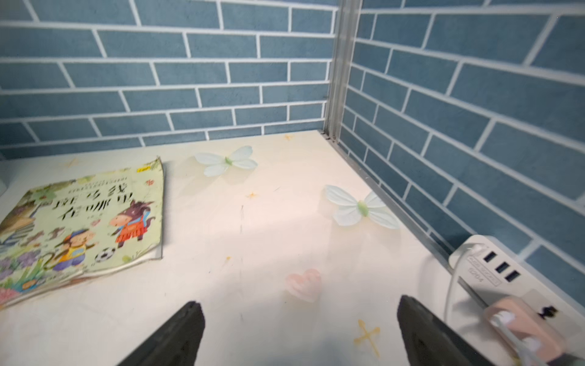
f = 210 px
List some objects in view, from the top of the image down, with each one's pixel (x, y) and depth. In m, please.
children's picture book: [58, 235]; 0.235 m
white charging cable: [469, 249]; 0.219 m
white power strip: [493, 273]; 0.215 m
pink charger: [527, 325]; 0.174 m

